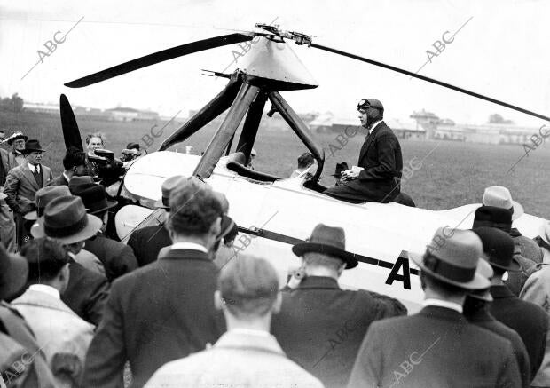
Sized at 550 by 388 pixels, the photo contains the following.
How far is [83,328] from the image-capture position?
9.24 ft

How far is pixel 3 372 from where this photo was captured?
2.43 metres

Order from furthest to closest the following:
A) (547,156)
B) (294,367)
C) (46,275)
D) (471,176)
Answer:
(547,156) → (471,176) → (46,275) → (294,367)

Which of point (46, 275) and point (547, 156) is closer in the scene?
point (46, 275)

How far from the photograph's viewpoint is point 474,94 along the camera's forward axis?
20.7 feet

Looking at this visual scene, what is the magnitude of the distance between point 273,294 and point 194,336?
824 millimetres

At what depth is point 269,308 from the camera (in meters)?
2.21

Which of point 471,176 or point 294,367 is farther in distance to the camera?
point 471,176

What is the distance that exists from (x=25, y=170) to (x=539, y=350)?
766 centimetres

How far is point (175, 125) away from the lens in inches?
2653

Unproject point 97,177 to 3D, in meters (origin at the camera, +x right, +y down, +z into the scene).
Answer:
(-2.40, -0.23, 7.86)

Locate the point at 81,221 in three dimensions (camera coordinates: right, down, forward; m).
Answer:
(-1.27, 0.18, 3.82)

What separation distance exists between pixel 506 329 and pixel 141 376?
6.18ft

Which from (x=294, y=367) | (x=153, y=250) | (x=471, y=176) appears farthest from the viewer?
(x=471, y=176)

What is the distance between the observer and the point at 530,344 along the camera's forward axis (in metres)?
3.51

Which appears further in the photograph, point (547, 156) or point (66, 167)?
point (547, 156)

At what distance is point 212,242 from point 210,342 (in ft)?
1.78

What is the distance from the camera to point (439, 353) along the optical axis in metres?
2.67

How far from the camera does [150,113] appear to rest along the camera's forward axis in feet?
241

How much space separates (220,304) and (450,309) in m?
1.10

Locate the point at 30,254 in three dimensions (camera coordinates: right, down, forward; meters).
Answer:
(-1.26, 0.31, 3.00)

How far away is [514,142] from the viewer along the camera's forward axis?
217ft

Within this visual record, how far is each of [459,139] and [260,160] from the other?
3761cm
